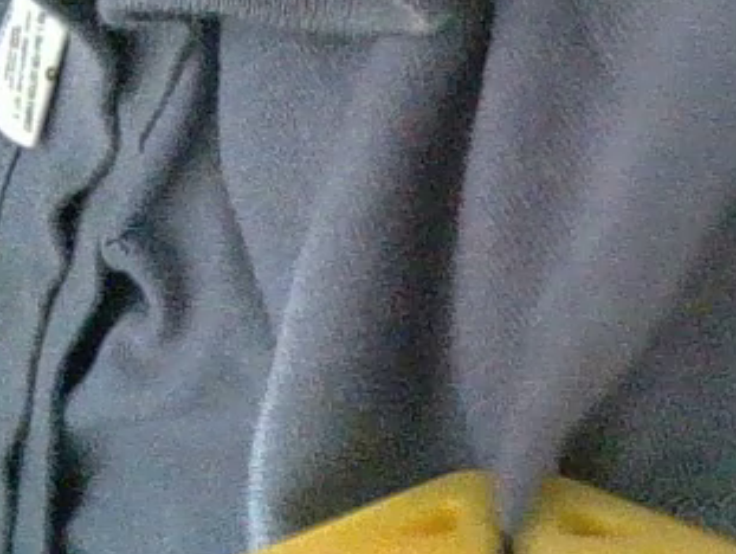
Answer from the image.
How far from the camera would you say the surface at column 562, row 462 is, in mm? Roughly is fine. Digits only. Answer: 99
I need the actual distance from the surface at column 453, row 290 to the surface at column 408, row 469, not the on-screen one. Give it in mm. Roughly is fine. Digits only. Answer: 21
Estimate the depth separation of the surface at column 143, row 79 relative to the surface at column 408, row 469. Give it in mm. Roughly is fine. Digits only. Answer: 31
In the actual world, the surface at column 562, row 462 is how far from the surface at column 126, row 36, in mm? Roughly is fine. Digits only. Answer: 87
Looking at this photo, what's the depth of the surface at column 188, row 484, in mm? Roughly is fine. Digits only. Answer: 140
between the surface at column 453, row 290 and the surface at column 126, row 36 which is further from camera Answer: surface at column 126, row 36
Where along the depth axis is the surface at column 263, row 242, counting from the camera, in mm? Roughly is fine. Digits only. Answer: 120
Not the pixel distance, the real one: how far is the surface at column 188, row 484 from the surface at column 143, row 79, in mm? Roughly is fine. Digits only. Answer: 58
